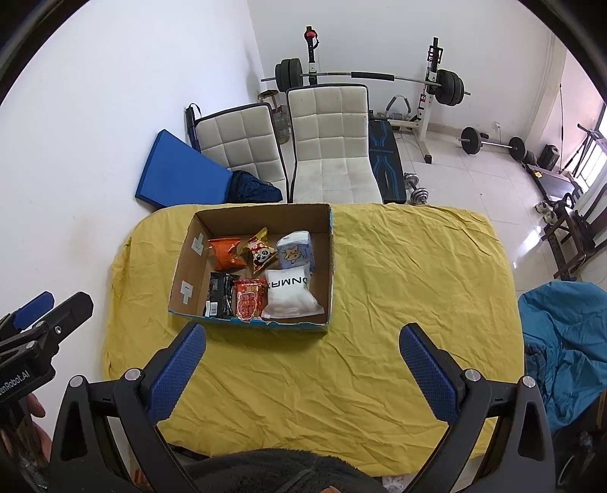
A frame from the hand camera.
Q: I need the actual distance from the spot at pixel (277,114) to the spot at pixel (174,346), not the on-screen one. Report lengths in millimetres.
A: 2045 millimetres
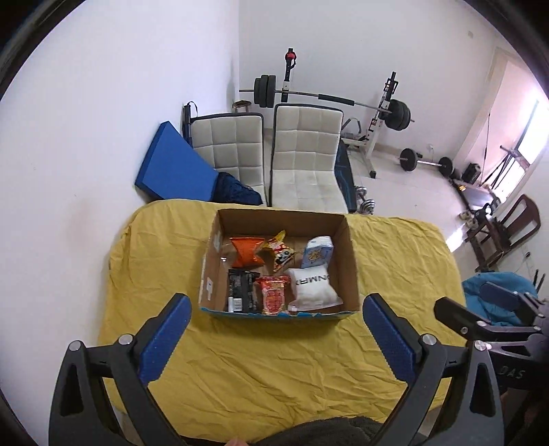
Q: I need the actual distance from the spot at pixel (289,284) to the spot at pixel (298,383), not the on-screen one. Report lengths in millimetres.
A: 240 millimetres
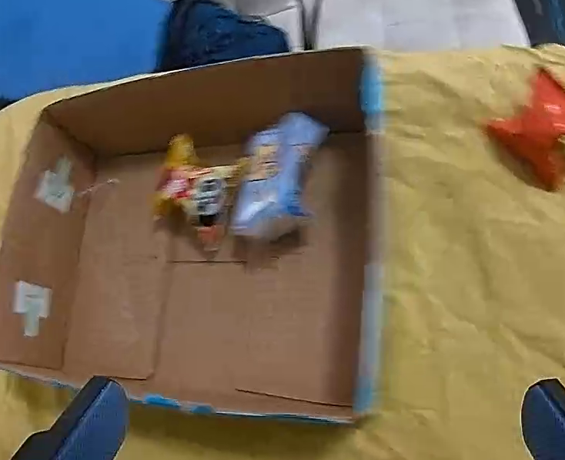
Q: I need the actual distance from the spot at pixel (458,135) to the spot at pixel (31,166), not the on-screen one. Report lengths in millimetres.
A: 391 millimetres
